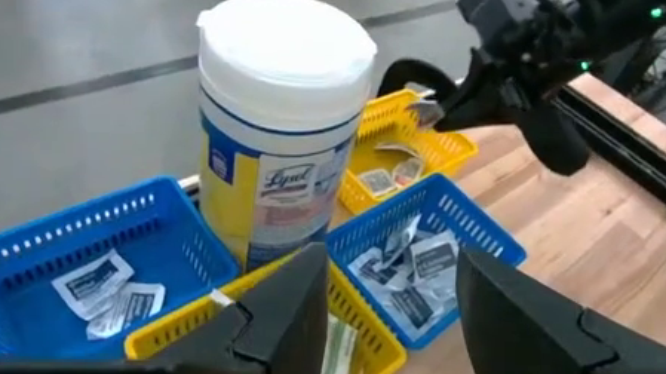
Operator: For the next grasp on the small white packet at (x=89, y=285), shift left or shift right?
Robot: left
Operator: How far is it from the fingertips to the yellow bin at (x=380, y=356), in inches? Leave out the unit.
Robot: 10.2
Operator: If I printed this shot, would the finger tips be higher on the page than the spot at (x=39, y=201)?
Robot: no
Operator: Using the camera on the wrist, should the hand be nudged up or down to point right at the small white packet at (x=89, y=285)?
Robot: down
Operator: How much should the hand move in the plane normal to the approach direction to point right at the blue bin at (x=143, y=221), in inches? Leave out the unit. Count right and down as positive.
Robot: [-7.3, 4.1]
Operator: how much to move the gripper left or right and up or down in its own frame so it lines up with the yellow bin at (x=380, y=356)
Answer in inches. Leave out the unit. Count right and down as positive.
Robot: [0.4, 6.9]
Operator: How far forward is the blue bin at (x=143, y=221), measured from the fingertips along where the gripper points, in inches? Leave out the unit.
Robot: 10.6
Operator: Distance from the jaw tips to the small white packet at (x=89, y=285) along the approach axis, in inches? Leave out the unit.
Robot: 8.8
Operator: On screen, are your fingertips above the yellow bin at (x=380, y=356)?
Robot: yes
